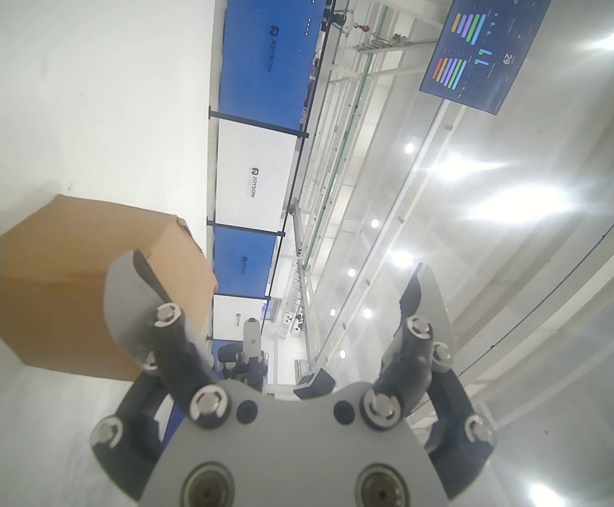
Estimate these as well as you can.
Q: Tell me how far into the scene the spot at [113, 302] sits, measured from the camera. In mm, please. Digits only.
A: 81
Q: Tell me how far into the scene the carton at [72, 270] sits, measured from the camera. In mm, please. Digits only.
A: 104
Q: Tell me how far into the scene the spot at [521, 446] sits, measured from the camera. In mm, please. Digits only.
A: 3462
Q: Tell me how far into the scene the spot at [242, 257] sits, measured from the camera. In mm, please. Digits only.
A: 3792
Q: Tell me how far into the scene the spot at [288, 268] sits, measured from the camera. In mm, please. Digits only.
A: 6480
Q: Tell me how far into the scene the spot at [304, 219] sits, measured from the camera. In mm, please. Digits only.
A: 7048
